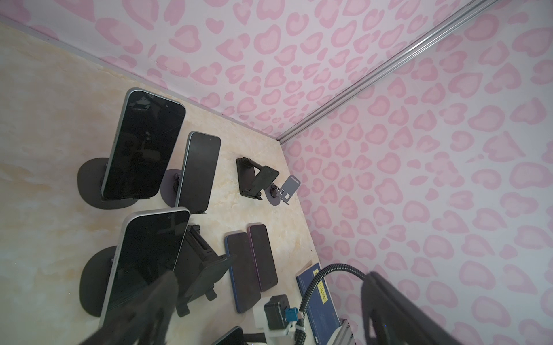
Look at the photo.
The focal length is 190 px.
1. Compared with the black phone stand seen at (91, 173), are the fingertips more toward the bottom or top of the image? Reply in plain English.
The fingertips are closer to the bottom edge than the black phone stand seen at (91, 173).
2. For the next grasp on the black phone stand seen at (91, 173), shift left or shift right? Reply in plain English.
Left!
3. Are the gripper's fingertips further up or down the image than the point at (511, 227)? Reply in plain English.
In the image, the gripper's fingertips appear further down.
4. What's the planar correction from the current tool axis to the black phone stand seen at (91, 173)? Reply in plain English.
It's 0.27 m left and 0.04 m down in the gripper's frame.
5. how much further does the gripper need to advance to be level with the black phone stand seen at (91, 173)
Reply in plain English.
About 0.20 m, forward only.
